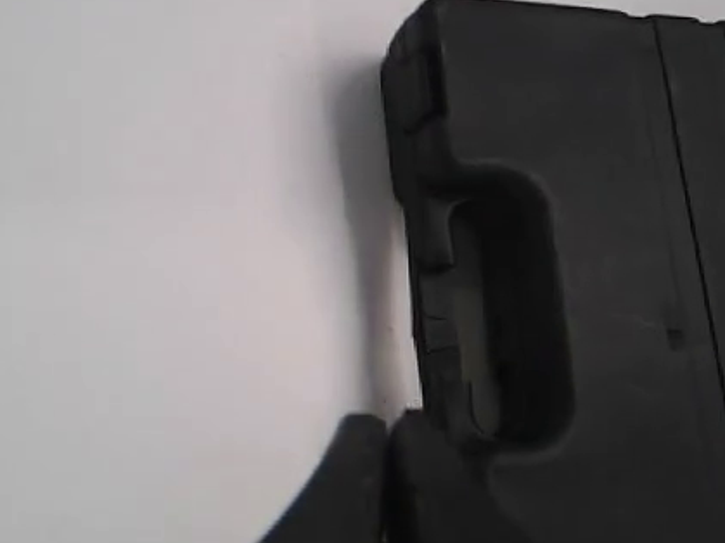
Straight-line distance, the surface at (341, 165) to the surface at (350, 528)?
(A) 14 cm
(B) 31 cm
(B)
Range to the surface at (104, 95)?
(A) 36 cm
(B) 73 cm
(A)
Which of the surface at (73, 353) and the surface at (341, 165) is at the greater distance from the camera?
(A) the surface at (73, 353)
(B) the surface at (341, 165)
(B)
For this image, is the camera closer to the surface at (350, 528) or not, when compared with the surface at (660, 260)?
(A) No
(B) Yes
(B)
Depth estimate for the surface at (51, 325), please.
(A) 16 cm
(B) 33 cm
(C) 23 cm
(B)
